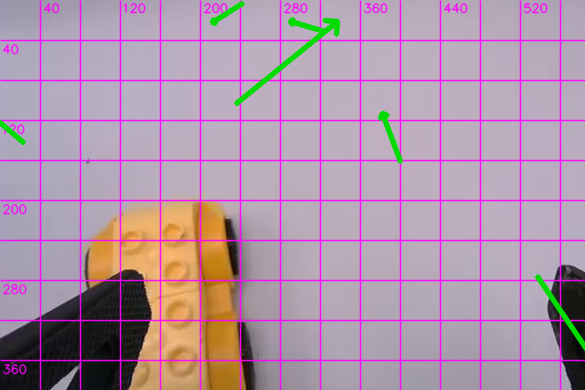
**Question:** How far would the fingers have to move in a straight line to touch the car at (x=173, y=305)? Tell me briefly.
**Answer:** 0.092 m from the fingertips.

